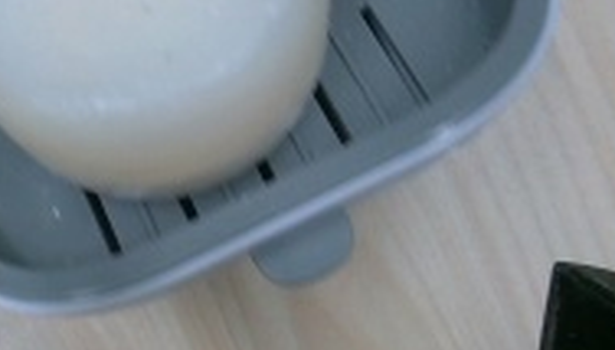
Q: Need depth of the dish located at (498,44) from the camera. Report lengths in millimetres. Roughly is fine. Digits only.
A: 184
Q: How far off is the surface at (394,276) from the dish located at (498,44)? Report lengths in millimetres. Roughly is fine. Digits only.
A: 64
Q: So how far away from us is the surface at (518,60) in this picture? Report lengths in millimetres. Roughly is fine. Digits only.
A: 184
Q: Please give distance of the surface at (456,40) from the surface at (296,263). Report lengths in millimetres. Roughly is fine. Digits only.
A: 69
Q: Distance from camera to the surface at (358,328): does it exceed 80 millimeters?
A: yes
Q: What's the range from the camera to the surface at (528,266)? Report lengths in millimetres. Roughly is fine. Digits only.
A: 202
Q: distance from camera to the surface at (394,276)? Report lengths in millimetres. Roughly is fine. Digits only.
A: 195
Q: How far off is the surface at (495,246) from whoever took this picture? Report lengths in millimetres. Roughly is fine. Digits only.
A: 200
